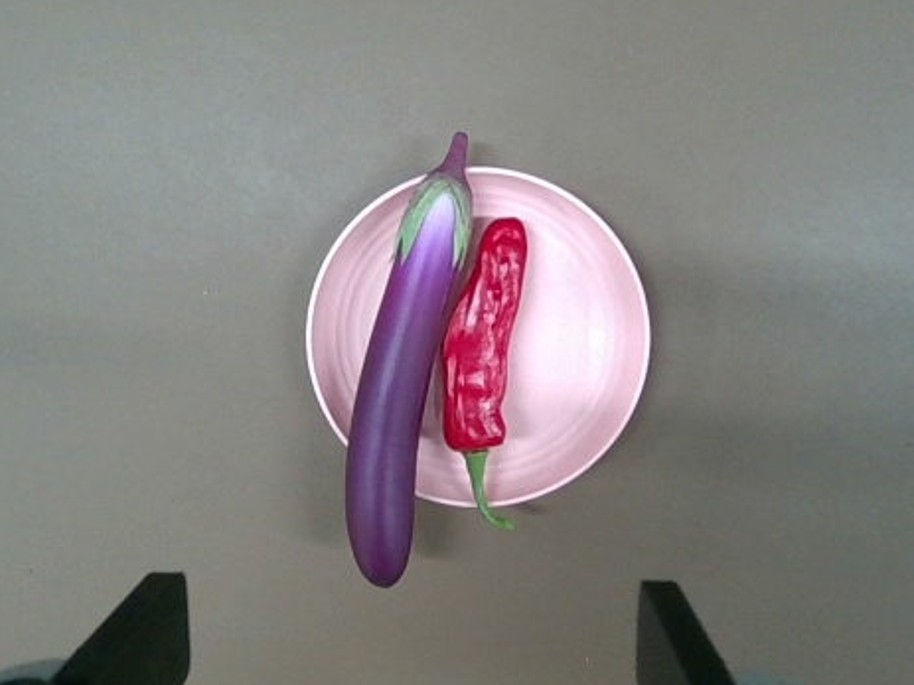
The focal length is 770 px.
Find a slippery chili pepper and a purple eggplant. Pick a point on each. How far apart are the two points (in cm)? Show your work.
Slippery chili pepper: at (476, 344), depth ~ 42.3 cm
Purple eggplant: at (431, 245), depth ~ 40.4 cm
Difference across the image ~ 5.8 cm
Depth difference = 42.3 - 40.4 = 1.9 cm
Distance = sqrt(difference across the image**2 + depth difference**2) = sqrt(5.8**2 + 1.9**2) = 6.1 cm
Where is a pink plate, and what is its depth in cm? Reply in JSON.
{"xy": [581, 334], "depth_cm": 46.0}
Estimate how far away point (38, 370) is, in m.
0.48
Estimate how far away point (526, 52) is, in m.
0.44
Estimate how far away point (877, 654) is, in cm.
48.4
